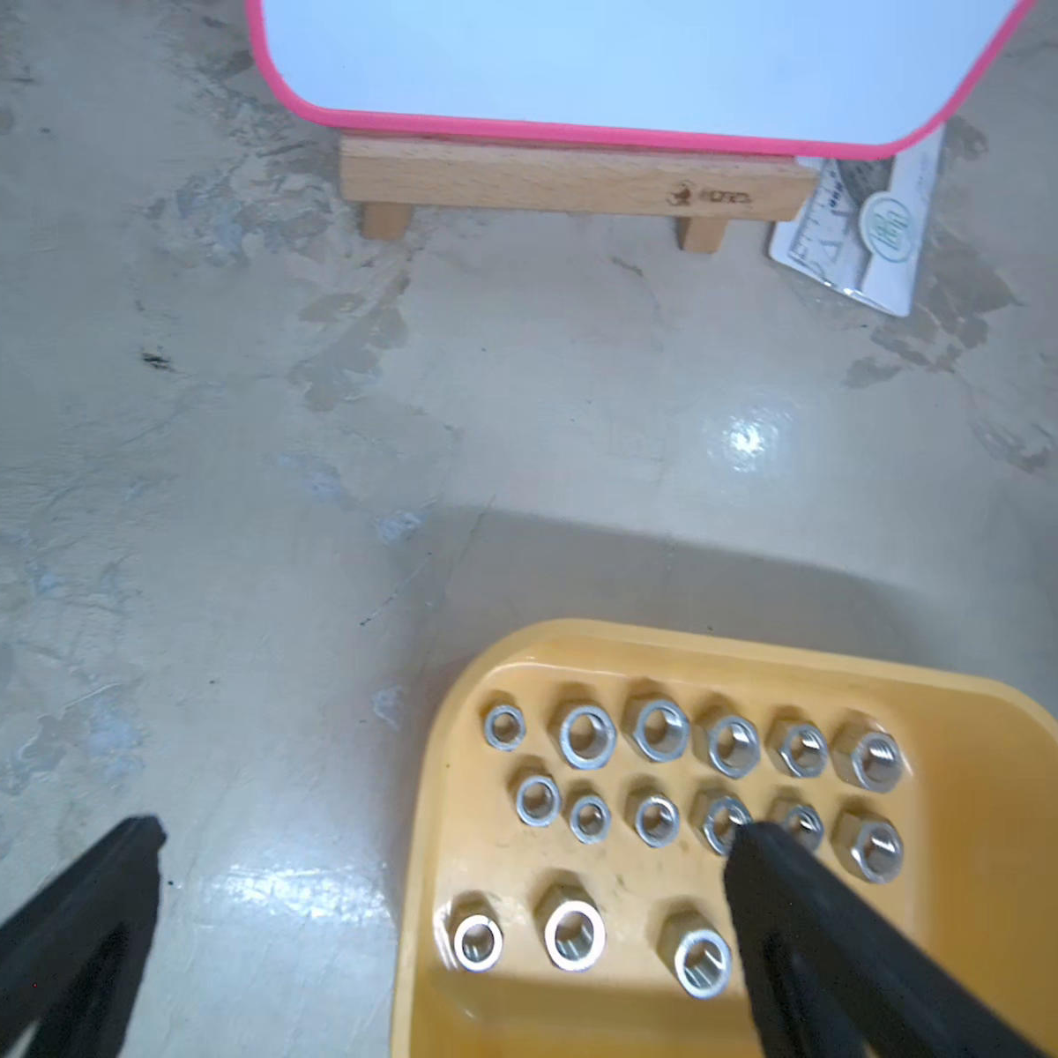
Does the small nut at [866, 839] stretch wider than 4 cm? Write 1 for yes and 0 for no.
0
